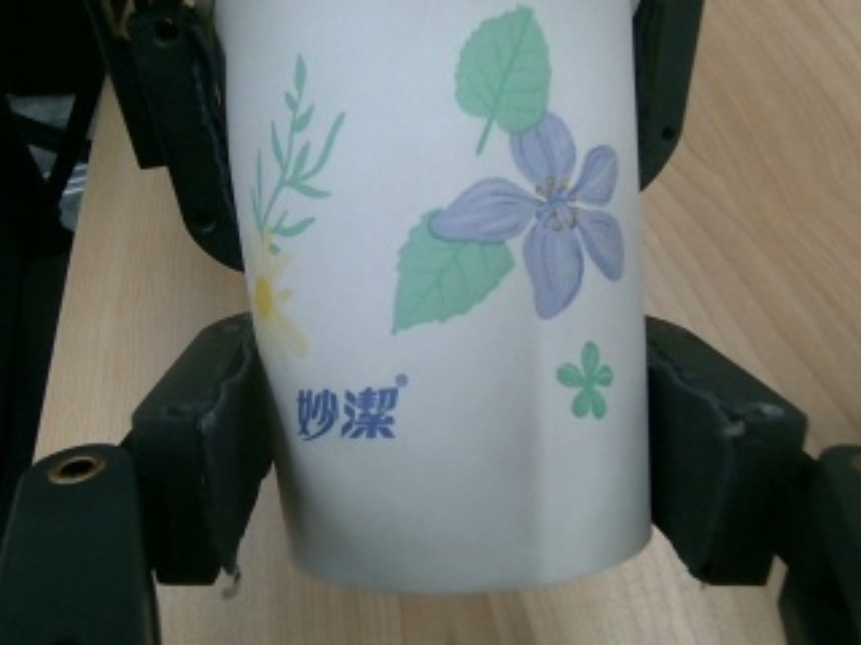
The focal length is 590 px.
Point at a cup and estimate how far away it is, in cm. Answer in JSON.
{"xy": [456, 334], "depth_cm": 6.4}
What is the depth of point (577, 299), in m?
0.068
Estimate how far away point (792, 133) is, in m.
0.223
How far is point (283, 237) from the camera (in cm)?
6.8
